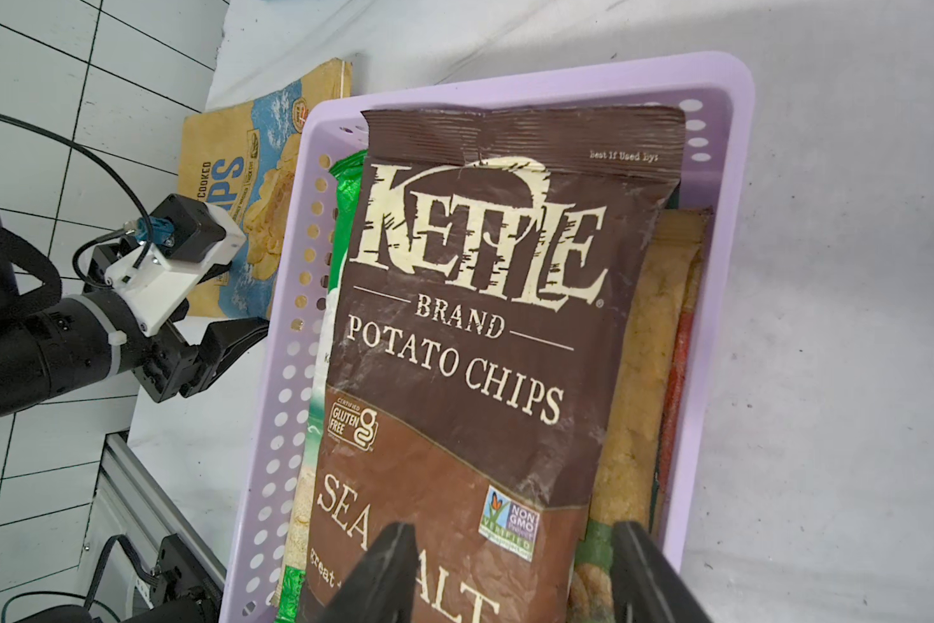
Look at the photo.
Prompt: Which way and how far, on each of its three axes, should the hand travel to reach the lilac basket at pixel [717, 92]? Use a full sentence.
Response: Relative to the gripper's fingertips, the lilac basket at pixel [717, 92] is positioned 7.6 centimetres right, 8.2 centimetres up and 11.5 centimetres forward.

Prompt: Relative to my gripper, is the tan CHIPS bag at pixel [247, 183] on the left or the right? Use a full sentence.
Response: Measured against the claw, the tan CHIPS bag at pixel [247, 183] lies left.

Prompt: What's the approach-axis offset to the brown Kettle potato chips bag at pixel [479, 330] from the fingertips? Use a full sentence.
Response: Looking down the gripper's axis, the fingertips are behind the brown Kettle potato chips bag at pixel [479, 330] by 10.3 centimetres.

